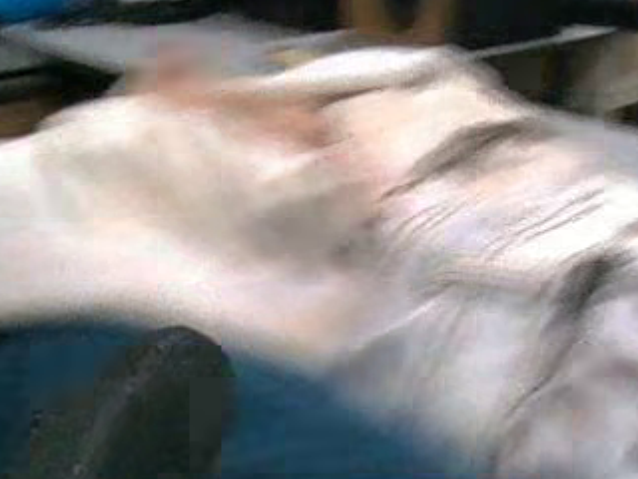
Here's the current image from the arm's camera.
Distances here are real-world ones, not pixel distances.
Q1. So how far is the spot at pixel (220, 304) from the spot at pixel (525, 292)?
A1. 4.0 inches

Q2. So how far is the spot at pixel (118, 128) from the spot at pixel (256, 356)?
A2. 5.0 inches

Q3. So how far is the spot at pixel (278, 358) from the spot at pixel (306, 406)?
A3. 0.9 inches

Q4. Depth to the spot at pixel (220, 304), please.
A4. 10.5 inches

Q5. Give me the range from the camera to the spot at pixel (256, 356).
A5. 9.7 inches

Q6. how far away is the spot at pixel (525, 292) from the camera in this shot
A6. 10.6 inches

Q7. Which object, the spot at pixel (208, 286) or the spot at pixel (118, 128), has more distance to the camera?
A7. The spot at pixel (118, 128)

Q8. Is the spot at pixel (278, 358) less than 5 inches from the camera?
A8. No

